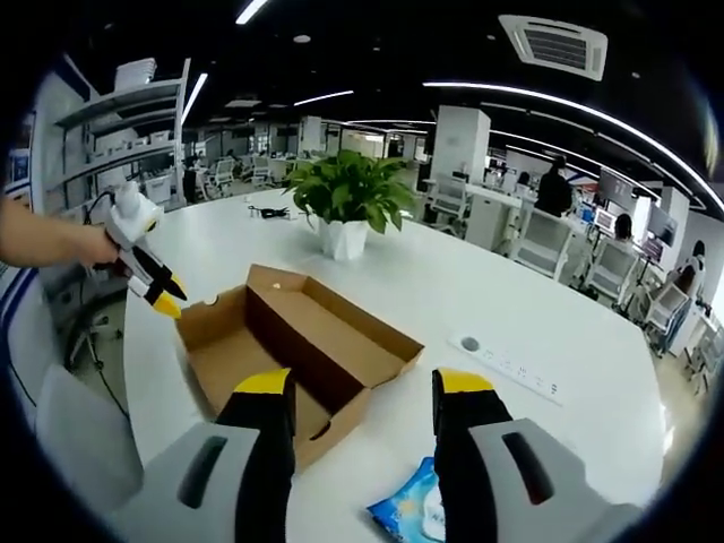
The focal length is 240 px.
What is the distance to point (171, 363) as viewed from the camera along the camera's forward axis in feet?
0.992

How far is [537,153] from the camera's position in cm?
419.5

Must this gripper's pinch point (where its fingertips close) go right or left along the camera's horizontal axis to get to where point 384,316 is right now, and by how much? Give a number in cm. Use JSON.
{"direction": "right", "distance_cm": 3.2}

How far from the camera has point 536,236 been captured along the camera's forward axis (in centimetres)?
159.2

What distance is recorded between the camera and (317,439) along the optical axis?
0.194 m

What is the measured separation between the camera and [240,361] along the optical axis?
34.5 cm

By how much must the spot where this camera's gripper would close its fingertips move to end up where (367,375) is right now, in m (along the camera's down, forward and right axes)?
(0.081, 0.154, -0.007)

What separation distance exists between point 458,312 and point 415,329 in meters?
0.133

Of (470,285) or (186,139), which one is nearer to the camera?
(470,285)

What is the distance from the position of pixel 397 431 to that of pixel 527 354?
13.15 inches

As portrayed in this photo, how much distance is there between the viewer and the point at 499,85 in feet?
7.774

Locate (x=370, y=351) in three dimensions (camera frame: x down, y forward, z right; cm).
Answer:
(14.1, 38.6, 1.2)

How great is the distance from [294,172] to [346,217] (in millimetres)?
201

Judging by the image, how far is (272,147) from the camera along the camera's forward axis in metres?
5.883

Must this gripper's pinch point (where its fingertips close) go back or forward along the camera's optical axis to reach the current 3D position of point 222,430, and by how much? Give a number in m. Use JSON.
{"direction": "back", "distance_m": 0.075}

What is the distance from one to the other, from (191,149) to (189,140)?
0.962ft

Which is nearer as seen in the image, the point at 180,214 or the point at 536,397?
the point at 536,397

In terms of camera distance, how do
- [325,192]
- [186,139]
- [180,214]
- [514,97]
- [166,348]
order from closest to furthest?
[166,348]
[325,192]
[180,214]
[514,97]
[186,139]

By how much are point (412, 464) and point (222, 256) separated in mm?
745

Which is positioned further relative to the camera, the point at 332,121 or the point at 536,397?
the point at 332,121

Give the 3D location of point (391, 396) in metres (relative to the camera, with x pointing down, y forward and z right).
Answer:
(0.197, 0.326, 0.043)

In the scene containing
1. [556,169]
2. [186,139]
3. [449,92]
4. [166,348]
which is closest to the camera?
[166,348]

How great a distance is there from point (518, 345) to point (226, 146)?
7254 mm

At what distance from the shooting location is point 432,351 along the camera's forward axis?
16.40 inches

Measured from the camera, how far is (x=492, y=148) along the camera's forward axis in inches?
193.06

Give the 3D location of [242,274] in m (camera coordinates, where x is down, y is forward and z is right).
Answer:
(0.018, 0.594, -0.330)

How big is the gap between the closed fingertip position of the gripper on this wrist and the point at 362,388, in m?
0.146
